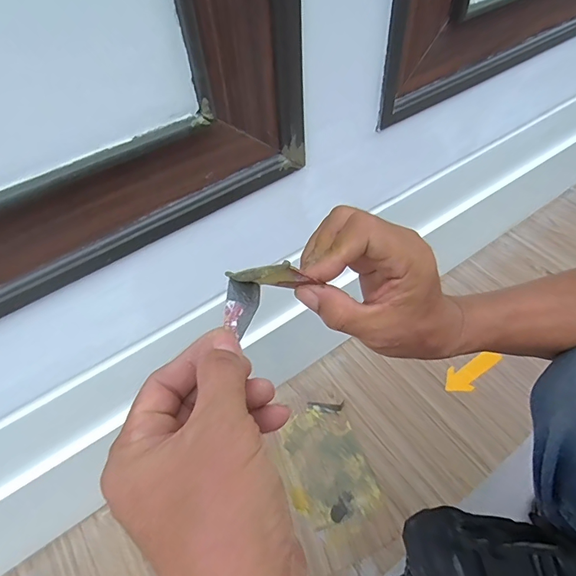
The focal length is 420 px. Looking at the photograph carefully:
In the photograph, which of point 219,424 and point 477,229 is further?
point 477,229

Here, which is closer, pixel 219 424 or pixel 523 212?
pixel 219 424

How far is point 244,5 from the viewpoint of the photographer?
302mm

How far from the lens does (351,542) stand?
0.58 metres

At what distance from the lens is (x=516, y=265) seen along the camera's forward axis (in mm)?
847

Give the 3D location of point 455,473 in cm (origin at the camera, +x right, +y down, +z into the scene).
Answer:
(24.9, 27.4, 62.3)

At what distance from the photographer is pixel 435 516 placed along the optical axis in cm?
31.8

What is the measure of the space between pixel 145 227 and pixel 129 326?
0.383 ft

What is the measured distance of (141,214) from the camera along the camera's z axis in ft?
1.19

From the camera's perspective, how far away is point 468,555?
10.46 inches

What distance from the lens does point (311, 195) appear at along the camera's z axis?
0.48 m

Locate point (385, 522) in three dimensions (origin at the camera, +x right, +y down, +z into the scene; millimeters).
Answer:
(136, 328, 588)

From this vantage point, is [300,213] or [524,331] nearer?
[524,331]

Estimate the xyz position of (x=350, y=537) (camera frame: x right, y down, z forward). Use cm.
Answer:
(8.6, 34.5, 58.0)

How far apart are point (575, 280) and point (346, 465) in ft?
1.41

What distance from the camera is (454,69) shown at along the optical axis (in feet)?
1.58

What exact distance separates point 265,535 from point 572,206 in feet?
3.44

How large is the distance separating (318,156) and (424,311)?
24.1 cm

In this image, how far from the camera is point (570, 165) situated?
141.7 cm

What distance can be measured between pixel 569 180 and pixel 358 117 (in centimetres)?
138.8

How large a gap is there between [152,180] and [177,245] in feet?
0.24

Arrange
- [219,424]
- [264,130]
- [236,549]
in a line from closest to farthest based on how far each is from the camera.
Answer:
[236,549] → [219,424] → [264,130]

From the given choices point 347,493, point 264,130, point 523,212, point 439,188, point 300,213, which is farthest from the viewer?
point 523,212
